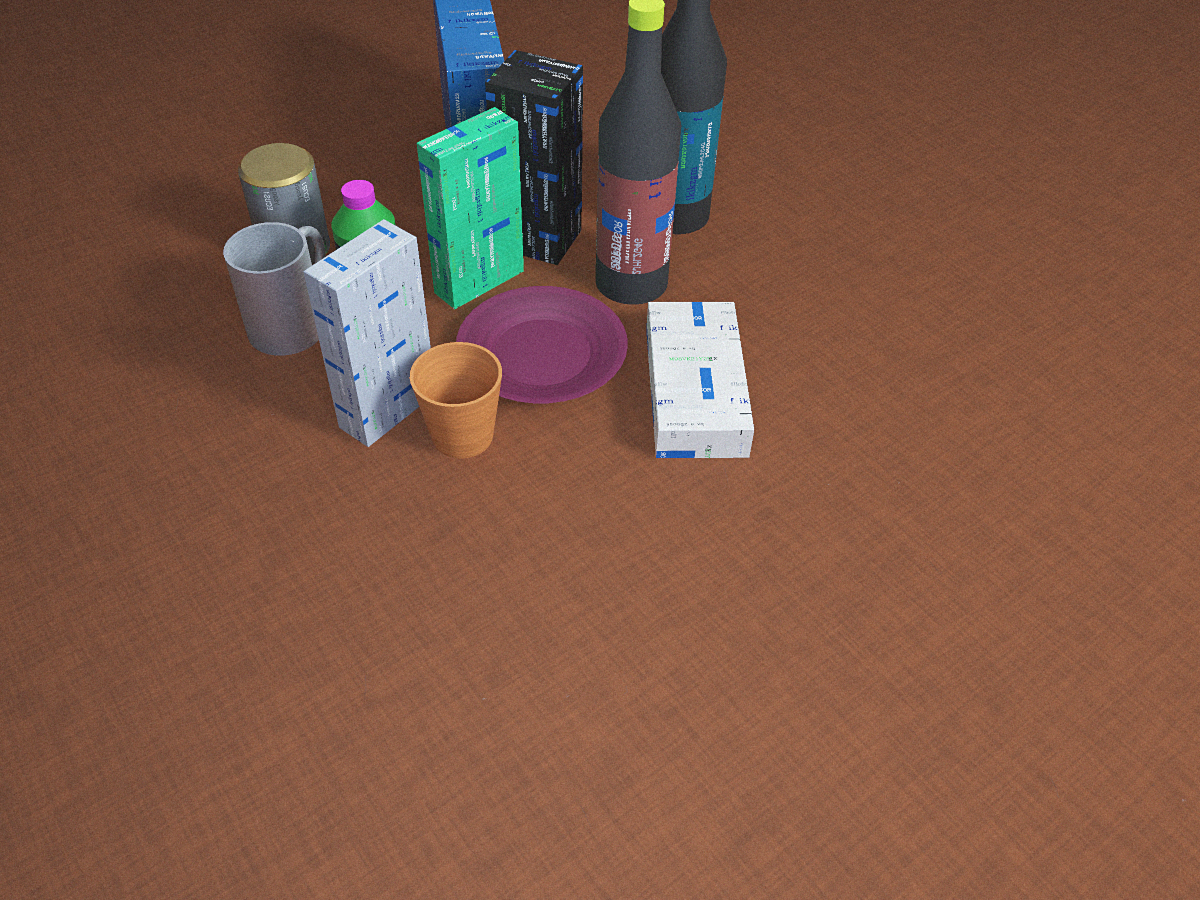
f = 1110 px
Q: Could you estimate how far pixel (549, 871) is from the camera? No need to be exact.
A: I'd say 75 centimetres.
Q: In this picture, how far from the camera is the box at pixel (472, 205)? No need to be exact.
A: 106 centimetres from the camera.
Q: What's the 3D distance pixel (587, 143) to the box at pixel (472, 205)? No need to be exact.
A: 32 centimetres or so.
